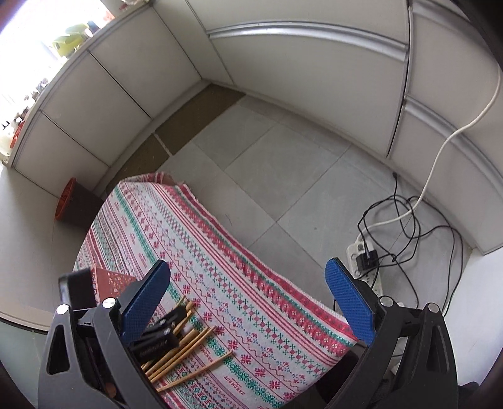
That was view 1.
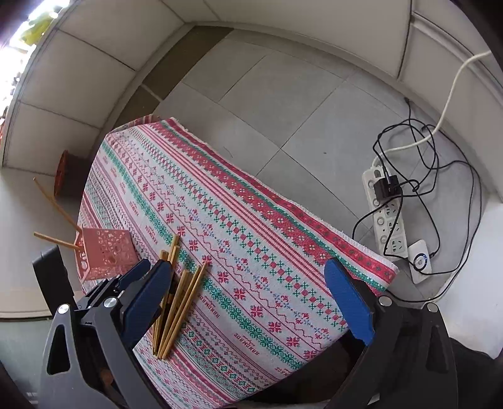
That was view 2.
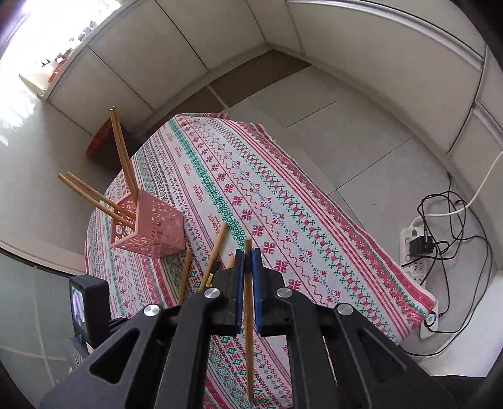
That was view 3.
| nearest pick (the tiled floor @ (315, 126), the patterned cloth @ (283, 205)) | patterned cloth |
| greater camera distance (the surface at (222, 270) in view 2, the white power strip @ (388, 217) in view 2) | white power strip @ (388, 217) in view 2 |
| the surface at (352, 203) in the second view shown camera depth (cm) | 39.5 |
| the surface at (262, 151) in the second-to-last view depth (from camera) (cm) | 49.7 |
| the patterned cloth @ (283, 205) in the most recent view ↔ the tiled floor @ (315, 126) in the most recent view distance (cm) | 47.3 |
